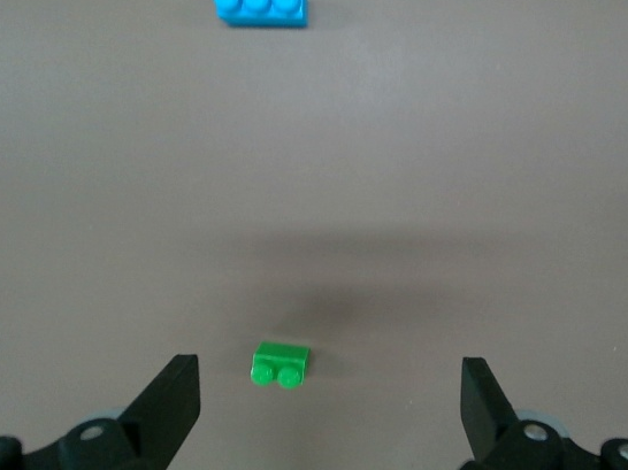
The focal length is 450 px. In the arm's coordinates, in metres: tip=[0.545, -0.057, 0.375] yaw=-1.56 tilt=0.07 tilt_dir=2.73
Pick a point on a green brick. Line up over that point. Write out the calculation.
Green brick: pixel (276, 361)
Spot straight below the gripper: (361, 201)
Offset right in the picture ≈ -0.104 m
Offset up in the picture ≈ -0.185 m
Picture right, in the arm's axes = (cos(yaw), sin(yaw)) = (cos(-1.56), sin(-1.56)) = (0.011, -1.000)
Picture up, in the arm's axes = (-sin(yaw), cos(yaw)) = (1.000, 0.011)
Move = offset right × picture right + offset up × picture up = -0.104 × (0.011, -1.000) + (-0.185) × (1.000, 0.011) = (-0.186, 0.102) m
Target = tip + move = (0.545, -0.057) + (-0.186, 0.102) = (0.359, 0.045) m
Length of the move = √((-0.186)² + 0.102²) = 0.212 m
Lined up to begin with (within 0.02 m)? 0.212 ≥ 0.02, so no
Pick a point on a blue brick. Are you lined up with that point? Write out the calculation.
Blue brick: pixel (243, 5)
Spot straight below the gripper: (361, 201)
Offset right in the picture ≈ -0.119 m
Offset up in the picture ≈ 0.220 m
Picture right, in the arm's axes = (cos(yaw), sin(yaw)) = (cos(-1.56), sin(-1.56)) = (0.011, -1.000)
Picture up, in the arm's axes = (-sin(yaw), cos(yaw)) = (1.000, 0.011)
Move = offset right × picture right + offset up × picture up = -0.119 × (0.011, -1.000) + 0.220 × (1.000, 0.011) = (0.219, 0.121) m
Target = tip + move = (0.545, -0.057) + (0.219, 0.121) = (0.764, 0.064) m
Length of the move = √(0.219² + 0.121²) = 0.250 m
Lined up (within 0.02 m)? 0.250 ≥ 0.02, so no
